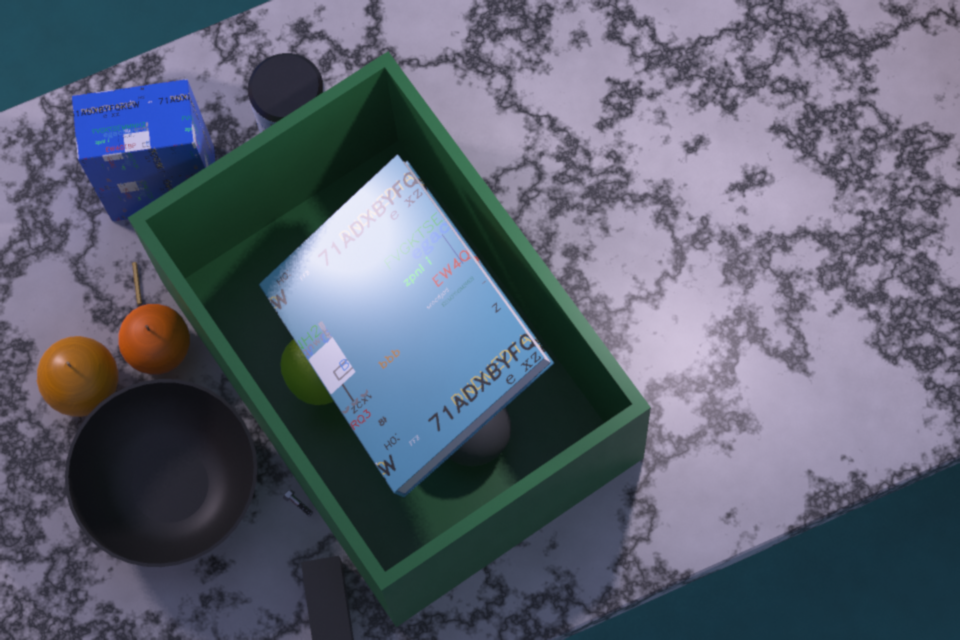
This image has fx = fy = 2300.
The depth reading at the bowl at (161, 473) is two hundred one centimetres.
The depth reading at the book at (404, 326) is one hundred eighty-eight centimetres.
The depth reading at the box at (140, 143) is one hundred ninety-four centimetres.
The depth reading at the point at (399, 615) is one hundred ninety-four centimetres.
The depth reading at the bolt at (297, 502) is two hundred centimetres.
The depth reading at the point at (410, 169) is one hundred ninety-four centimetres.
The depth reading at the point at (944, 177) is two hundred seven centimetres.
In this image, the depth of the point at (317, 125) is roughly one hundred ninety-six centimetres.
